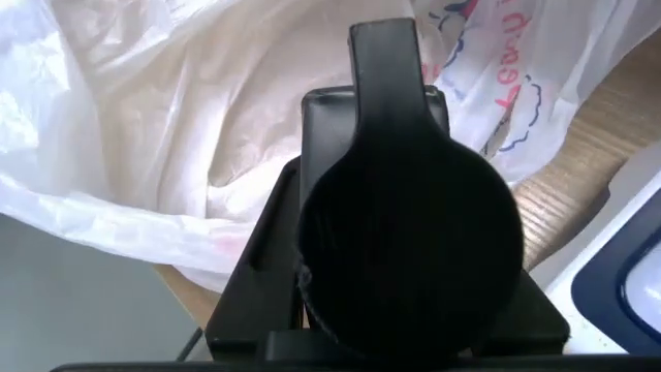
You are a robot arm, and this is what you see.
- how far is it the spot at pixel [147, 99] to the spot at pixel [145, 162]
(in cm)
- It's about 3.9 centimetres.
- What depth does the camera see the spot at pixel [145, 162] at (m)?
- Roughly 0.210 metres from the viewpoint.
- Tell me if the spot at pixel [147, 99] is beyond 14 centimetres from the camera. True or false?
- True.
